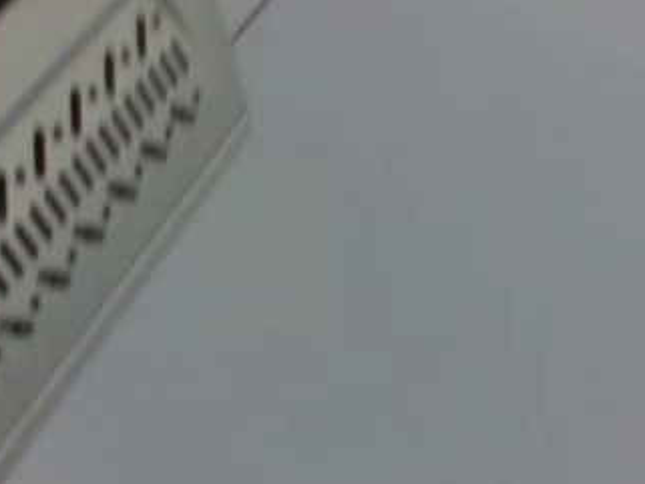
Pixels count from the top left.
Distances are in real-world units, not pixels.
The straight-line distance between the spot at x=495, y=217 and the spot at x=316, y=368 is 9.8 cm.
Relative to the camera, the spot at x=316, y=368 sits at a depth of 52.2 cm.
Along the camera's viewing axis, the spot at x=531, y=135 is 51.8 cm out.
The spot at x=296, y=125 appears at a camera distance of 55.7 cm.
The camera sees the spot at x=495, y=217 at a depth of 51.4 cm.
The spot at x=364, y=75 sits 55.2 cm from the camera.
The actual distance between the spot at x=364, y=75 and the spot at x=296, y=125 is close to 3.8 cm.
The scene depth at the spot at x=316, y=268 is 53.5 cm.
